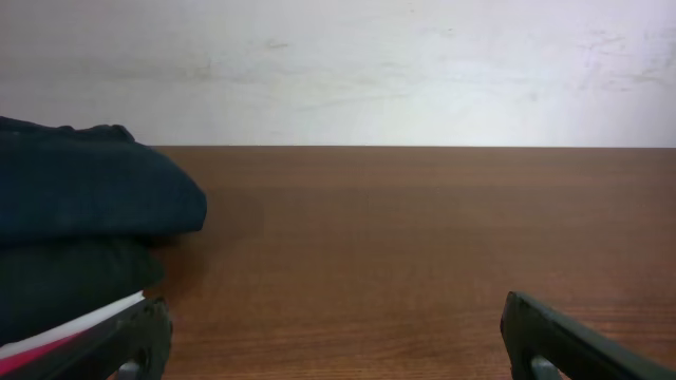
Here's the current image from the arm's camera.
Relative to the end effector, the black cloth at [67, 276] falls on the left.
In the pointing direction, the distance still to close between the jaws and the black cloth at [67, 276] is 111 mm.
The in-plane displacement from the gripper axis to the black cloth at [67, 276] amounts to 185 mm left and 82 mm down.
